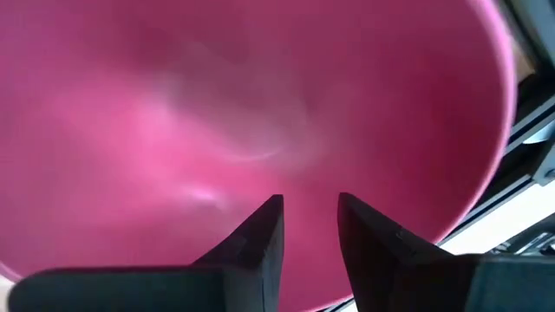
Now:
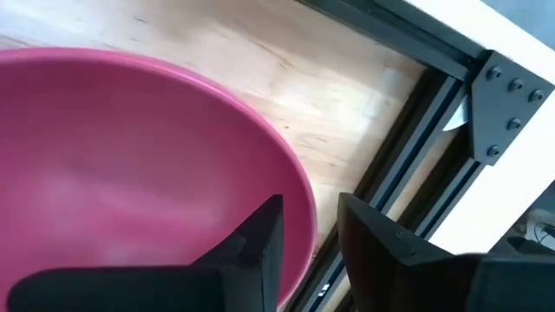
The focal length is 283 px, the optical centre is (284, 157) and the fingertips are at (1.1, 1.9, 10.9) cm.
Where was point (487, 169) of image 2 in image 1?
[535, 187]
